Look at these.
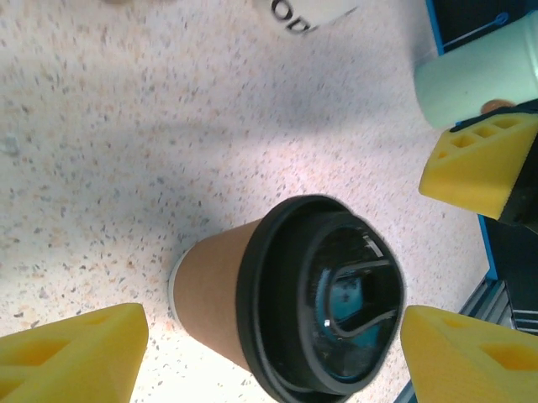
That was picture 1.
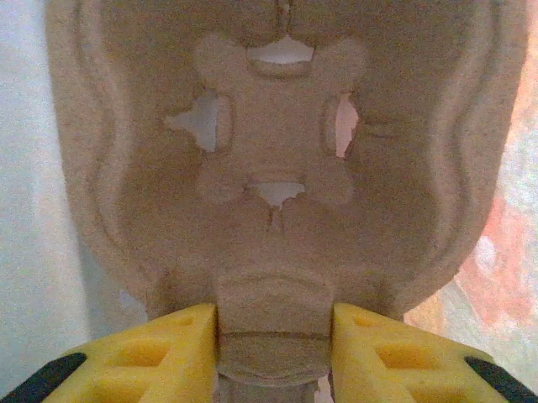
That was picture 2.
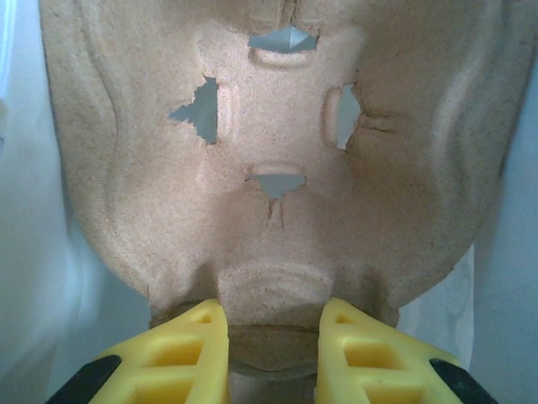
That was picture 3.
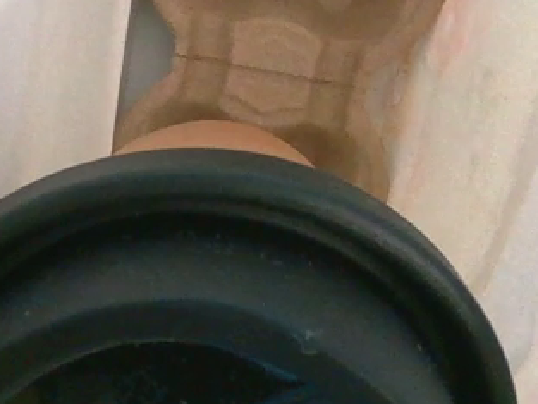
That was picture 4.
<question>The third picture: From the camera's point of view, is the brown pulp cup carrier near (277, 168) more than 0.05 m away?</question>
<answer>yep</answer>
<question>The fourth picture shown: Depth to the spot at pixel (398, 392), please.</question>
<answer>about 0.070 m</answer>
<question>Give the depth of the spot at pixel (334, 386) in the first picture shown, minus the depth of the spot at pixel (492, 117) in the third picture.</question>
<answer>0.041 m</answer>
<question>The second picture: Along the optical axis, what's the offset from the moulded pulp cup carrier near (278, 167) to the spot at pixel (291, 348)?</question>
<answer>about -0.041 m</answer>
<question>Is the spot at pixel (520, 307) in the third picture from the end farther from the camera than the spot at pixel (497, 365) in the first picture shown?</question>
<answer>yep</answer>
